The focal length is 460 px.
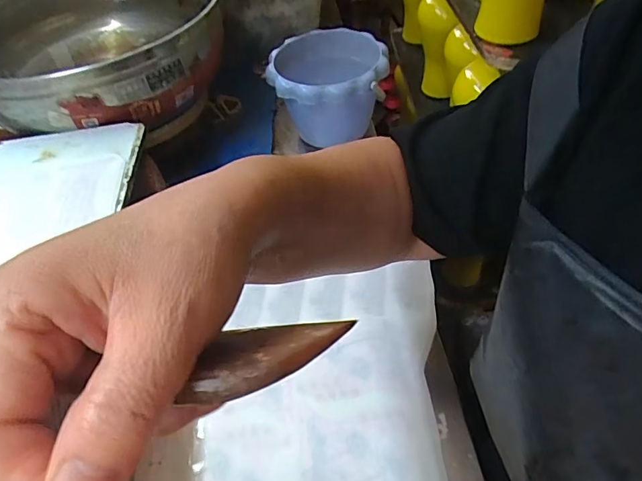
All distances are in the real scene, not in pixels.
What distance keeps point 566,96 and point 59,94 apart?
1.524 ft

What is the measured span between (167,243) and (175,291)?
16 millimetres

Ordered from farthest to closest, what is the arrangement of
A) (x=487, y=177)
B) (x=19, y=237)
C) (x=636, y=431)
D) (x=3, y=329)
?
(x=19, y=237) > (x=487, y=177) > (x=636, y=431) > (x=3, y=329)

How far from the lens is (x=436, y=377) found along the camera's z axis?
41.8cm

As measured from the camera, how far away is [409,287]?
1.548 ft

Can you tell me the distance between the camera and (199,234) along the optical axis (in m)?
0.154

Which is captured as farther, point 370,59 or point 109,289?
point 370,59

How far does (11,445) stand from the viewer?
12.3 centimetres

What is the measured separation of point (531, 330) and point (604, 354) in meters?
0.036

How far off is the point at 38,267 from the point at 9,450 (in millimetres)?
49

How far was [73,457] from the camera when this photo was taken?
121mm

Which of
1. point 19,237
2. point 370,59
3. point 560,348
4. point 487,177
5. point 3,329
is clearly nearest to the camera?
point 3,329

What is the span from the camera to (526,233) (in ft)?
0.786

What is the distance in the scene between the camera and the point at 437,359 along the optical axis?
0.428 m

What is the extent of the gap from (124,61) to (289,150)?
0.990 ft

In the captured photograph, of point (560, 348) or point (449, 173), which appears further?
point (449, 173)

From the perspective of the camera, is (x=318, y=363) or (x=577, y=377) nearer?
(x=577, y=377)

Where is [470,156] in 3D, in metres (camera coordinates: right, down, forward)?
(0.094, -0.053, 0.288)

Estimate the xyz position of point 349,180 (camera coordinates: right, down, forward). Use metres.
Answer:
(0.017, -0.036, 0.275)

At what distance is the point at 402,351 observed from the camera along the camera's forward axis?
1.436ft

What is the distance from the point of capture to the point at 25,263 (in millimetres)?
136

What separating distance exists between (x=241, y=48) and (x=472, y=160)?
2.247 ft

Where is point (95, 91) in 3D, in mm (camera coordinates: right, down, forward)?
(-234, -156, 480)
